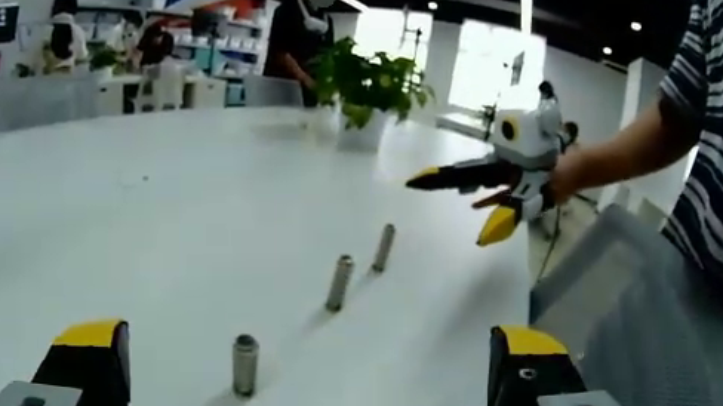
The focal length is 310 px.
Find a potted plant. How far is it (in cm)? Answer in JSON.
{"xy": [375, 88], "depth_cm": 86.6}
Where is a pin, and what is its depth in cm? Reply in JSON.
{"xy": [345, 265], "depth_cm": 25.6}
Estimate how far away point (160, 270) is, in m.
0.282
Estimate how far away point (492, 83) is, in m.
3.943
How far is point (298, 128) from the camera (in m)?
1.080
